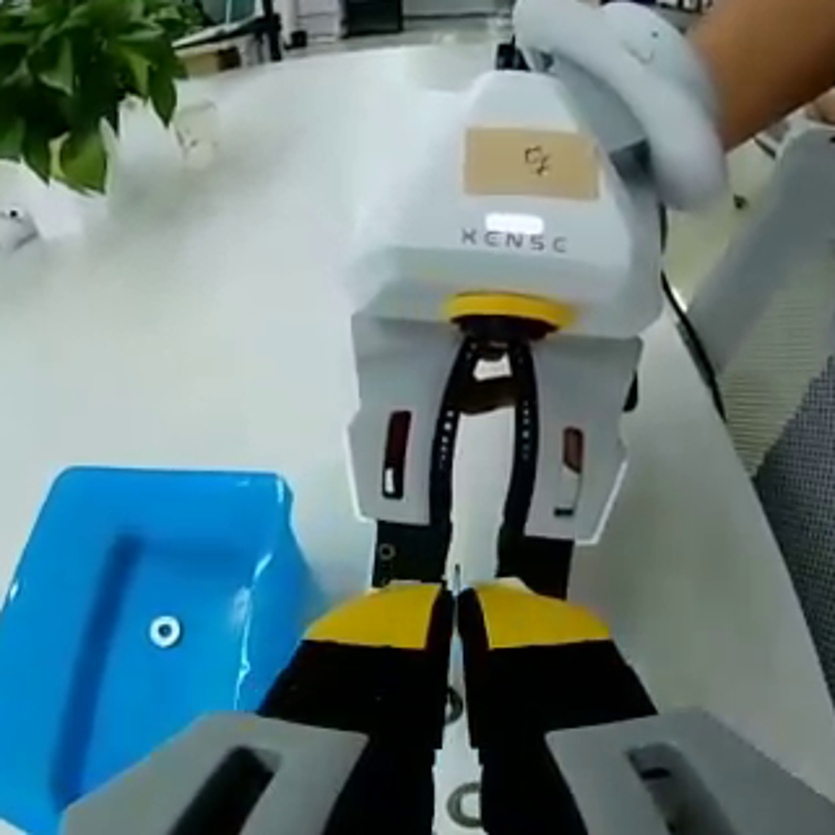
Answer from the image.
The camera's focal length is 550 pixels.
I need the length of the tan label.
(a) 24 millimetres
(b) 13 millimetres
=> (a) 24 millimetres
